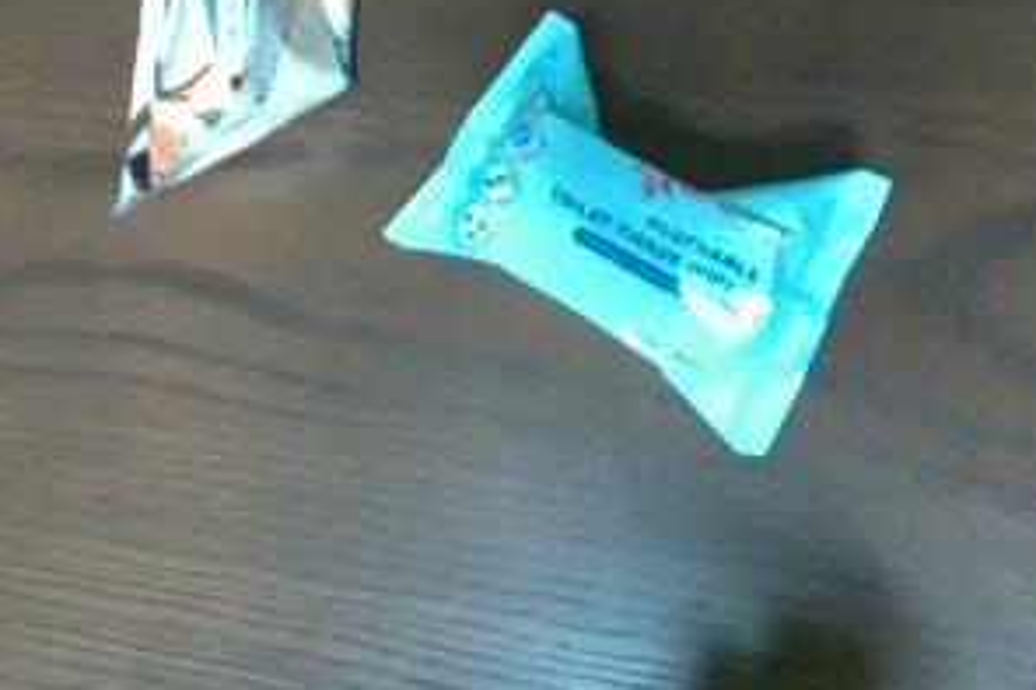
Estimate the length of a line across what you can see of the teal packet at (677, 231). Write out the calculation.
Actual size ≈ 11.6 cm
Edge pixels: (475, 109), (825, 322)
Size in pixels = sqrt((825 - 475)^2 + (322 - 109)^2) = 410 px
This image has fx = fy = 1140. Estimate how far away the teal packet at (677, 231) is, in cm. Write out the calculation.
Distance = focal length * actual size / size in pixels = 1140 * 11.6 / 410 = 32.3 cm
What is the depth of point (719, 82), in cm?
35.8
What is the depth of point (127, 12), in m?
0.430
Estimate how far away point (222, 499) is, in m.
0.386
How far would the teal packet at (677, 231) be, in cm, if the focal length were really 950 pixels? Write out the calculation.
Distance = focal length * actual size / size in pixels = 950 * 11.6 / 410 = 26.9 cm
